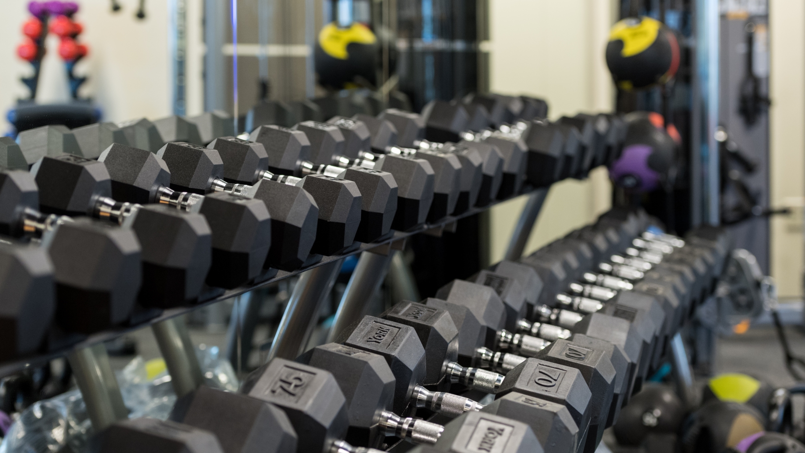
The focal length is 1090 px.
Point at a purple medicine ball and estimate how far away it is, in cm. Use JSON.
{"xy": [634, 169], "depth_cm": 369.8}
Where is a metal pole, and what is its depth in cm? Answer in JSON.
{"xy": [302, 310], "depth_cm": 224.4}
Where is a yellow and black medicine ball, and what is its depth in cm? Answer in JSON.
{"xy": [642, 53], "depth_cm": 364.8}
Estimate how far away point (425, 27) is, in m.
4.56
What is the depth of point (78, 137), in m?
2.19
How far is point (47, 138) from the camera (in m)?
2.10
